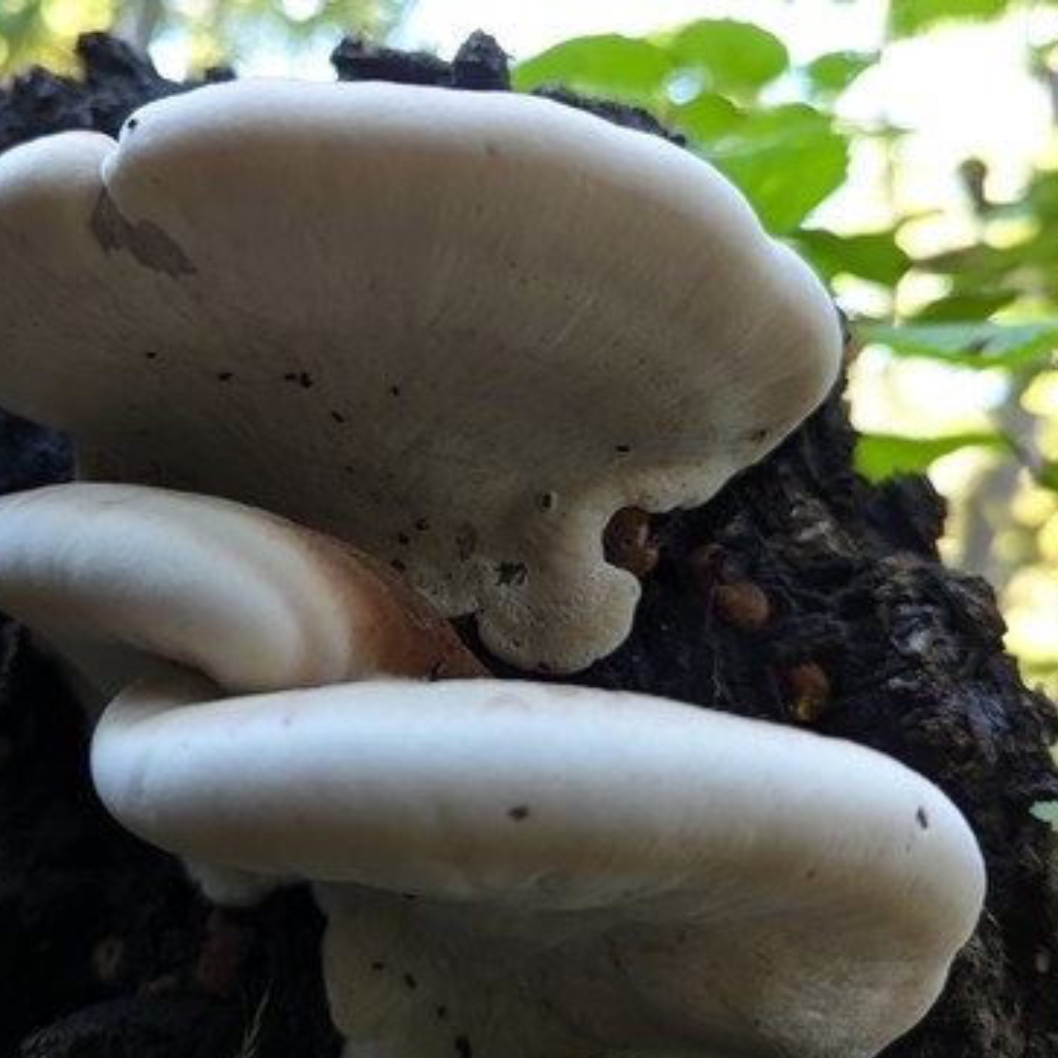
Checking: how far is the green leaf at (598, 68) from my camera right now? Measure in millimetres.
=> 606 mm, roughly.
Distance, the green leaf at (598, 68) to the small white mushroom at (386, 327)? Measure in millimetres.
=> It comes to 292 mm.
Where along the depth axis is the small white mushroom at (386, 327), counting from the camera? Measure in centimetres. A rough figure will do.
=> Roughly 35 cm from the viewpoint.
